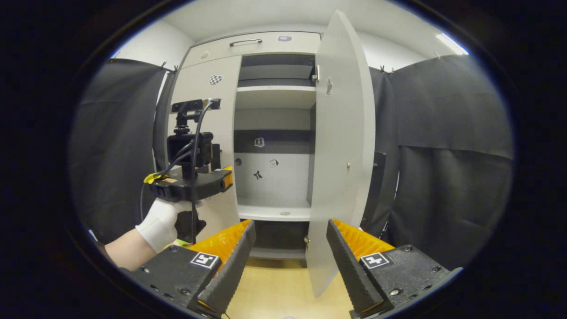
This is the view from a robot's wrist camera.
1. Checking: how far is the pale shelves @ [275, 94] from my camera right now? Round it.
42 centimeters
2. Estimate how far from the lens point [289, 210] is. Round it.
53 centimeters
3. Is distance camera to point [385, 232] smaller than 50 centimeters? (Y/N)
N
